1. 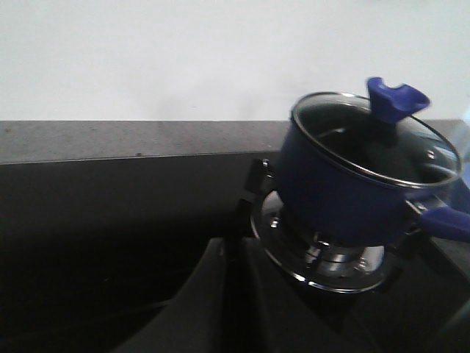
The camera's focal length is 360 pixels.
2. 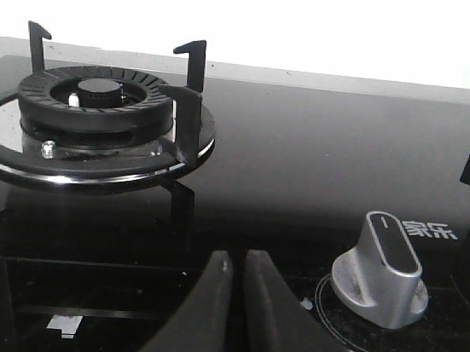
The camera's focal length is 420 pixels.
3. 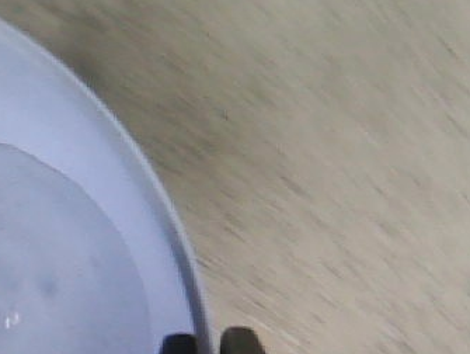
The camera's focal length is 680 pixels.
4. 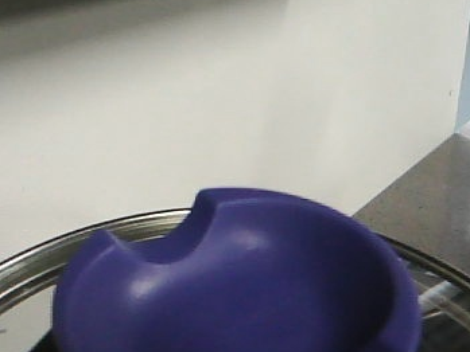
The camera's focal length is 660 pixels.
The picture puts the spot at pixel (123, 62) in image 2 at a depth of 51.4 cm.
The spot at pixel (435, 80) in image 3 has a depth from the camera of 28.1 cm.
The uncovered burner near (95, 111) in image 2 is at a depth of 27.9 cm.
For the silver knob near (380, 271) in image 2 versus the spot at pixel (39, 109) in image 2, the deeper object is the spot at pixel (39, 109) in image 2.
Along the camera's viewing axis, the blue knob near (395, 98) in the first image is 33.3 cm out.
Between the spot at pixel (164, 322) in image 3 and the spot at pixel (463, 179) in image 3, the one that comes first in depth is the spot at pixel (164, 322) in image 3.
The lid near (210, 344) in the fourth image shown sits 11.3 cm from the camera.
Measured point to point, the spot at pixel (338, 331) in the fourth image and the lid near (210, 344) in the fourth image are 2.2 cm apart.
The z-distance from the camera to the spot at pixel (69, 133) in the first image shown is 48.6 cm.
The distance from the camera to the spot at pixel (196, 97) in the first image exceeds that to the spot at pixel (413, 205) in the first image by 26.0 cm.
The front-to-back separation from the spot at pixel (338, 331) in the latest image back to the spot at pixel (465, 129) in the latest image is 75.1 cm.
